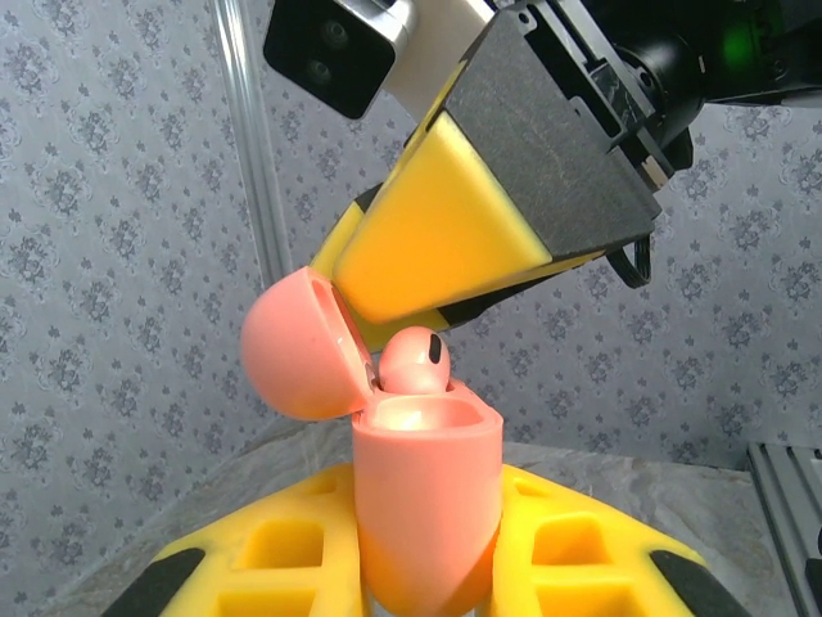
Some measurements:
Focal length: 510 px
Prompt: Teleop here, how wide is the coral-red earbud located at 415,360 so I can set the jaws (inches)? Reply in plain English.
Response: The true width of the coral-red earbud located at 415,360 is 0.4 inches.

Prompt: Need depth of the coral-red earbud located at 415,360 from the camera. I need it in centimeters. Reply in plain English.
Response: The distance from the camera to the coral-red earbud located at 415,360 is 7.8 centimeters.

